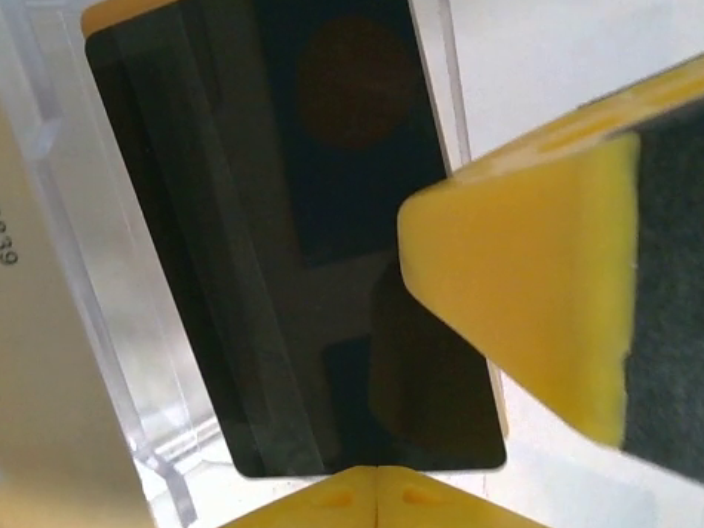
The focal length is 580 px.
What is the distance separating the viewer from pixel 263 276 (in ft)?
0.292

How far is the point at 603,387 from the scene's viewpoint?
6.2 centimetres

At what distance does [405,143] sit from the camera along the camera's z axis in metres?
0.078

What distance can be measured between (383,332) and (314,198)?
0.022 meters

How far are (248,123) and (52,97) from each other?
65mm

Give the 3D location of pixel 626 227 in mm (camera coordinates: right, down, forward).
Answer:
(27, -4, 56)

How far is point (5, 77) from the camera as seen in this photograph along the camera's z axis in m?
0.117

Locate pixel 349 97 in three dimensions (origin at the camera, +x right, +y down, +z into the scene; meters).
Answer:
(0.000, -0.022, 0.077)

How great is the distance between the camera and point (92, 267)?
131 mm

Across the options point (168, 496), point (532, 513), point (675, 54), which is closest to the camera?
point (168, 496)

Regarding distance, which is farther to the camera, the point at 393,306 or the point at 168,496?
the point at 168,496

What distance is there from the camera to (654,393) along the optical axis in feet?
0.196

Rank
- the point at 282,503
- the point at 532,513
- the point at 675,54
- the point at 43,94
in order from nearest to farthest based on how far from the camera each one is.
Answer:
the point at 282,503 < the point at 43,94 < the point at 532,513 < the point at 675,54

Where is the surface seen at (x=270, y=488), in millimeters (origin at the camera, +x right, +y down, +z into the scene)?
(-23, 65, 166)

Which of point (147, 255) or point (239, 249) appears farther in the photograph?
point (147, 255)

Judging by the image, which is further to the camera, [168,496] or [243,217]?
[168,496]

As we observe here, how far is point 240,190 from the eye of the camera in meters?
0.086

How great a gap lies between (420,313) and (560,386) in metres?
0.025

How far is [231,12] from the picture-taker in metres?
0.079

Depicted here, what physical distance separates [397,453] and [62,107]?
9.8cm

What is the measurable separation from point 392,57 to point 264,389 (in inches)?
2.15

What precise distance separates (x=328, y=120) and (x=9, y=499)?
0.269 feet

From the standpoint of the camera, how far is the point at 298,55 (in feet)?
0.254
